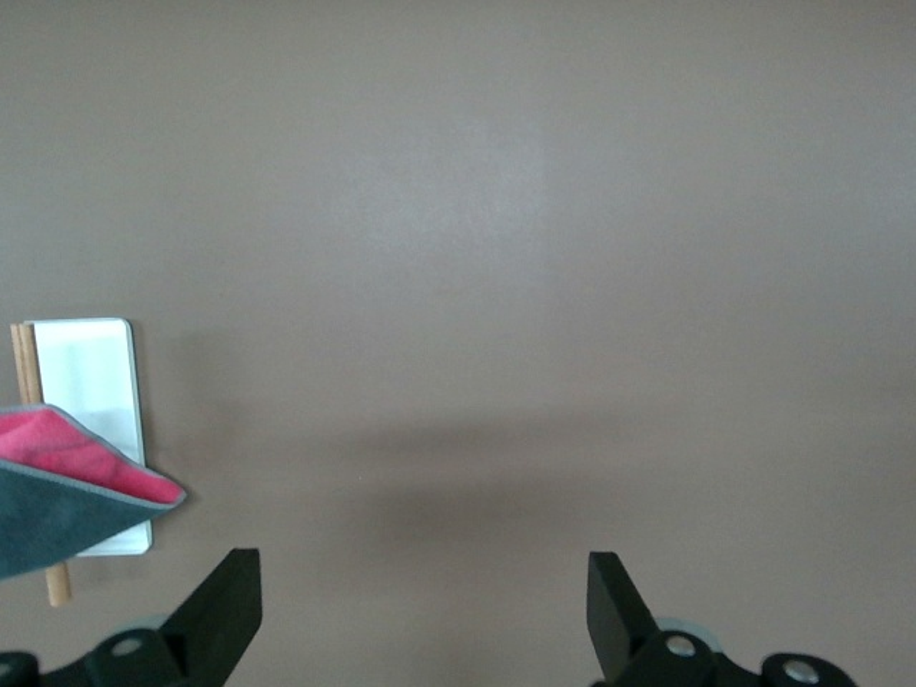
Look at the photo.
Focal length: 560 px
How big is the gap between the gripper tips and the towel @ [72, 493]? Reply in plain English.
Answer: 423 millimetres away.
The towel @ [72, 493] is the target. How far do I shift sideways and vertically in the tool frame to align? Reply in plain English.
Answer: Move 309 millimetres to the left and 79 millimetres down.
